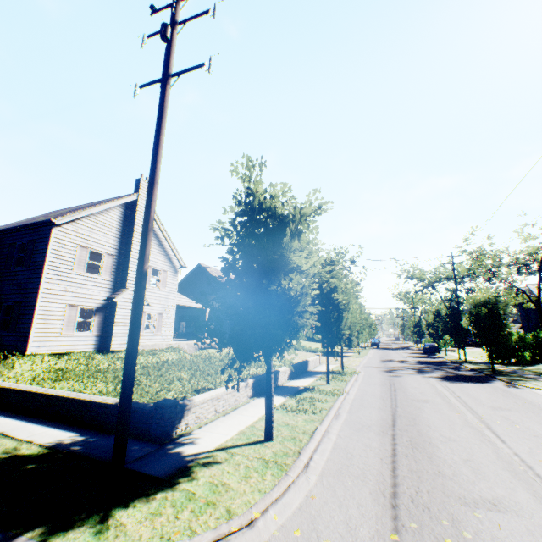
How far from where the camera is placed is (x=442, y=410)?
10.3 metres

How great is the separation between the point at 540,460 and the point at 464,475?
240cm

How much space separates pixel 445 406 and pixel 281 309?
9060mm

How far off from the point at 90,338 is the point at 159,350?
18.0 ft

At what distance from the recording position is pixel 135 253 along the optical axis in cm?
1897

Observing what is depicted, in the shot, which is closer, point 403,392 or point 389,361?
point 403,392

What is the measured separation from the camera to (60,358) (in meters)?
14.4

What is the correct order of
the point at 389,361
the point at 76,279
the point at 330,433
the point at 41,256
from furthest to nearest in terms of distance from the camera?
the point at 389,361
the point at 76,279
the point at 41,256
the point at 330,433

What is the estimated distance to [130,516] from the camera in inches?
157

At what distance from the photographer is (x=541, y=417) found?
9.67m

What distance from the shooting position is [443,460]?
6.21 metres

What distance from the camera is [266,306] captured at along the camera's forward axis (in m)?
6.96

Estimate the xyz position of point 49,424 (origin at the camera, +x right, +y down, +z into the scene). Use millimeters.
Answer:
(-6301, 4374, 7711)

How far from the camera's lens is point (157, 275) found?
24.5 m

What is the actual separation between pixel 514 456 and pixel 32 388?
549 inches

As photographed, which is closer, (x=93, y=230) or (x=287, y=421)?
(x=287, y=421)

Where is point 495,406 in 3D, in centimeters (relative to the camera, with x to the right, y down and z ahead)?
(910, 550, 1097)

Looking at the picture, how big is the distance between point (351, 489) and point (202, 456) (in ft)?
10.2

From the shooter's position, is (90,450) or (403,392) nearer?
(90,450)

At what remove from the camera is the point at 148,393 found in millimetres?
11750

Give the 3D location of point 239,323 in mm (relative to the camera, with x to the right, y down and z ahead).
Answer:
(-785, 1287, 6695)

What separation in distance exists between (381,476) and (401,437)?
8.42 feet

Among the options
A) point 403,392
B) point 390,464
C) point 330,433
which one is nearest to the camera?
point 390,464
